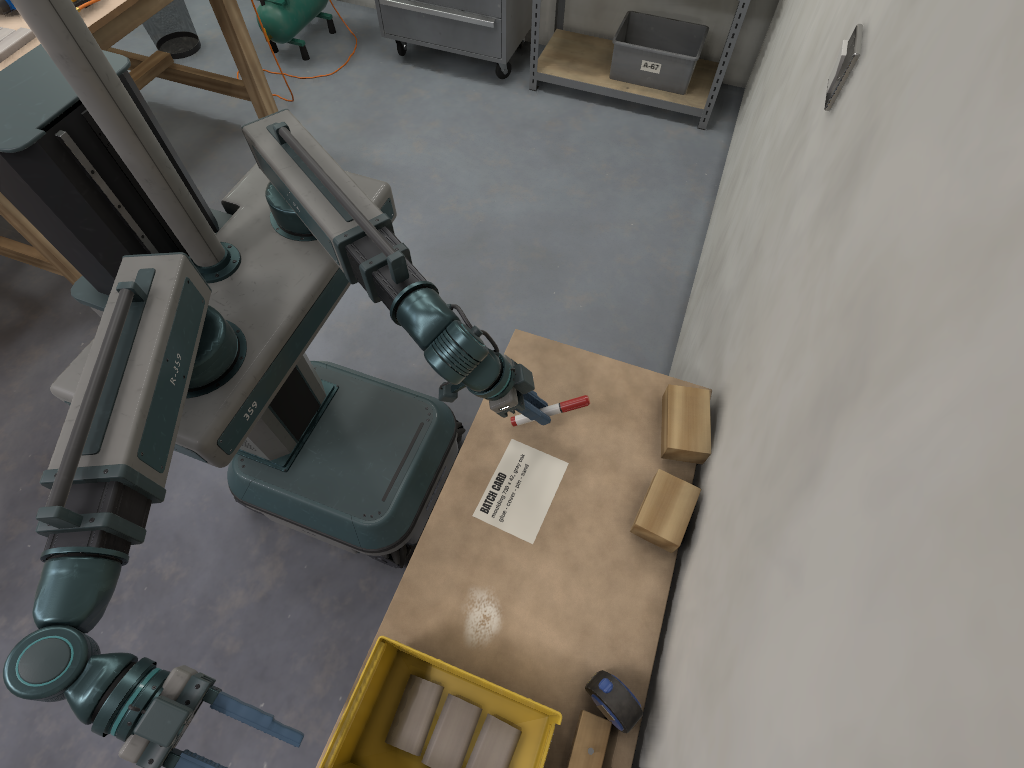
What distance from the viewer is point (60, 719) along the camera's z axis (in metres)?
1.40

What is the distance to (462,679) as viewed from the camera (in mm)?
749

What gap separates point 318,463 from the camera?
1.48 m

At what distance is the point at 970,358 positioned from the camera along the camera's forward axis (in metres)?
0.31

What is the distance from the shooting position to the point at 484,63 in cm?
290.9

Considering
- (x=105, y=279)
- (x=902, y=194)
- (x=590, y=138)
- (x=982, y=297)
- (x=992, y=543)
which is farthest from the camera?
(x=590, y=138)

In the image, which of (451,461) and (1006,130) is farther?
(451,461)

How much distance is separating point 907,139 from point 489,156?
7.336ft

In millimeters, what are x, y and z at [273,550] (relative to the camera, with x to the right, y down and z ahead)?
(-704, 492, 1621)

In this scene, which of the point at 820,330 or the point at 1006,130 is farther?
the point at 820,330

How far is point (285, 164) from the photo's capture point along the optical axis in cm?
84.9

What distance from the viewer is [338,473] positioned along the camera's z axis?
147.1 cm

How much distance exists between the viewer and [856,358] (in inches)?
18.14

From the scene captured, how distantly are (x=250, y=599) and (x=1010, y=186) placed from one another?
1.76 m

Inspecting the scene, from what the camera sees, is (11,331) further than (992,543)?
Yes

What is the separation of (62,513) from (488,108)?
2649mm

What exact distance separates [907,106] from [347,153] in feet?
7.98

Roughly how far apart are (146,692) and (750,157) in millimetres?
1824

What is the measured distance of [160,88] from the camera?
9.070 feet

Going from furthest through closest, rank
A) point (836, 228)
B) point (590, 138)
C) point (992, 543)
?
point (590, 138) > point (836, 228) > point (992, 543)

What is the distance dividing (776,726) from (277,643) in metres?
1.45

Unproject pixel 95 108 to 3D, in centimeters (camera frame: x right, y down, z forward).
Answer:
(-51.0, -33.7, 67.3)

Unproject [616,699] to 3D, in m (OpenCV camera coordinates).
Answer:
(0.130, 0.394, 0.685)
